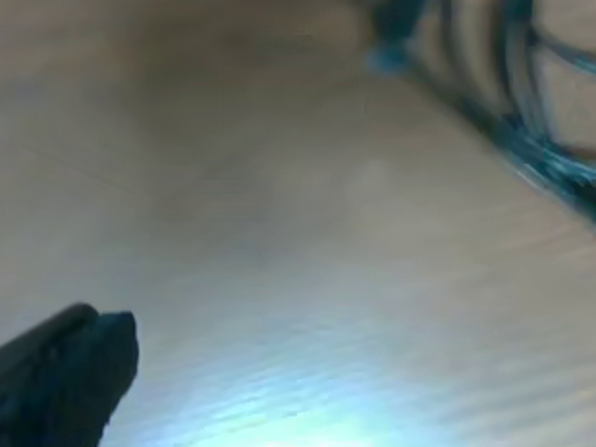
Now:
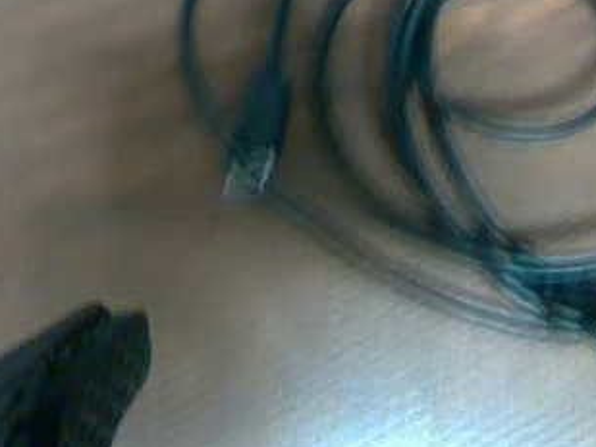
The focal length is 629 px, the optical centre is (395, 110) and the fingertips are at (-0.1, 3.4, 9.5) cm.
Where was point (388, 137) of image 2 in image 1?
[492, 51]
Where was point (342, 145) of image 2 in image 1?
[456, 47]
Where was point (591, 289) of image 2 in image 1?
out of view
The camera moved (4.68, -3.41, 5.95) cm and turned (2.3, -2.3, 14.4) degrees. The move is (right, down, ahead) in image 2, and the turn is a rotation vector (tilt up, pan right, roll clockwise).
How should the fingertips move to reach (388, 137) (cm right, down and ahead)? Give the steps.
Same point in image 1: (492, 51)
Lens distortion: small
Without the rotation = (492, 51) rotated by (-2.3, 2.3, -14.4) degrees = (503, 50)
Disparity in x = 503 - 388 = 115 px
Pixels from centre = 503 - 395 = 108 px
Depth = (focal length × move right - pixels from centre × move ahead) / disparity = (629 × 4.68 - 108 × 5.95) / 115 = (2943.72 - 642.6) / 115 = 2301.12 / 115 = 20.0 cm
Right of the camera = (x - centre x) × depth / focal length = (388 - 395) × 20.0 / 629 = -0.2 cm
Down from the camera = (y - centre y) × depth / focal length = (137 - 110) × 20.0 / 629 = 0.9 cm
From the fingertips = (right, down, depth) - fingertips = (-0.2, 0.9, 20.0) - (-0.1, 3.4, 9.5) = (-0.1, -2.5, 10.5) cm
Would closing now pinch that exact spot? no
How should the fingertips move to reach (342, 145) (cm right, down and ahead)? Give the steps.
Same point in image 1: (456, 47)
Lens distortion: small
Without the rotation = (456, 47) rotated by (-2.3, 2.3, -14.4) degrees = (467, 56)
Disparity in x = 467 - 342 = 125 px
Pixels from centre = 467 - 395 = 72 px
Depth = (focal length × move right - pixels from centre × move ahead) / disparity = (629 × 4.68 - 72 × 5.95) / 125 = (2943.72 - 428.4) / 125 = 2515.32 / 125 = 20.1 cm
Right of the camera = (x - centre x) × depth / focal length = (342 - 395) × 20.1 / 629 = -1.7 cm
Down from the camera = (y - centre y) × depth / focal length = (145 - 110) × 20.1 / 629 = 1.1 cm
From the fingertips = (right, down, depth) - fingertips = (-1.7, 1.1, 20.1) - (-0.1, 3.4, 9.5) = (-1.6, -2.3, 10.6) cm
Would closing now pinch that exact spot? no
